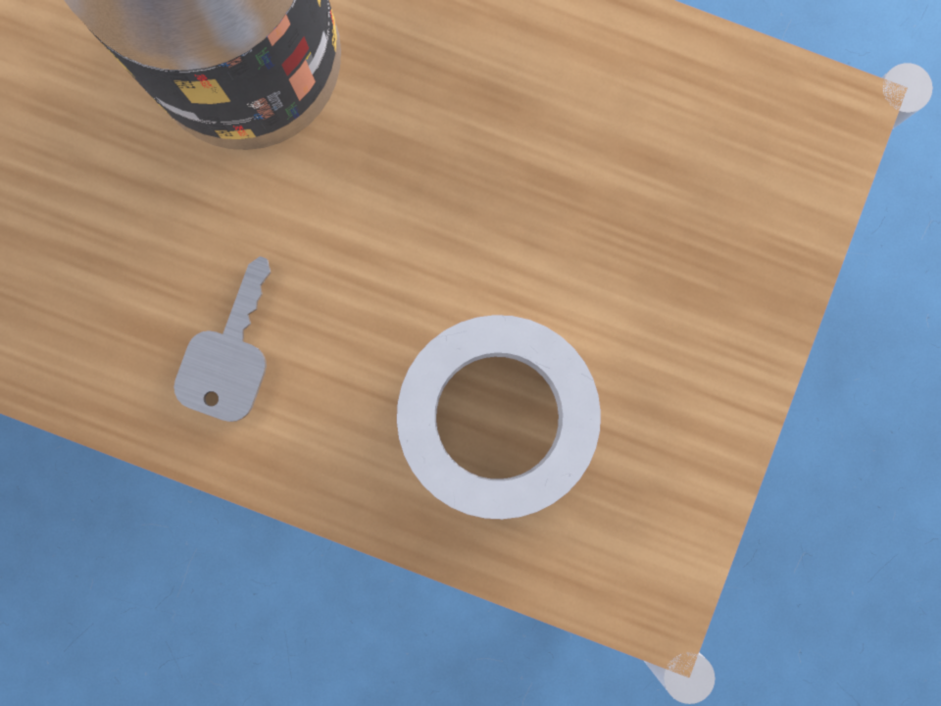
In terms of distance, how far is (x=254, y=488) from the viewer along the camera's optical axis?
0.40m

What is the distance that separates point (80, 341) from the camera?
0.41m

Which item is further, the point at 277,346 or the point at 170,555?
the point at 170,555

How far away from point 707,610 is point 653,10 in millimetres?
158

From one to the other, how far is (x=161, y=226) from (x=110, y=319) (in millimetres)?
28

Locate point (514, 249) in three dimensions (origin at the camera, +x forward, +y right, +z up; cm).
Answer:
(40.6, 1.1, 2.7)

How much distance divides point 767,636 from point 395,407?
0.38m

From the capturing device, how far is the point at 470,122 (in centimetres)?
40.8

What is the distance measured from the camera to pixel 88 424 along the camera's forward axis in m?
0.40

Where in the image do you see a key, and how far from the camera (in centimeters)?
[226,358], 40.1 centimeters

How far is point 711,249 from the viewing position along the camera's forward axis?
40.6 cm

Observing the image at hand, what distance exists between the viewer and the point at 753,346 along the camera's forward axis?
405 millimetres

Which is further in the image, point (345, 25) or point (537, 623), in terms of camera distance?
point (537, 623)

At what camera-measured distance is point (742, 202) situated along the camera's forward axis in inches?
16.01

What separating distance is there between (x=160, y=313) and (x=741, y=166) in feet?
0.52

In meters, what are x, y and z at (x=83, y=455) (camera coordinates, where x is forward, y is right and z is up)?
(0.730, -0.183, -0.048)

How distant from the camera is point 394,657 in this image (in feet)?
2.38
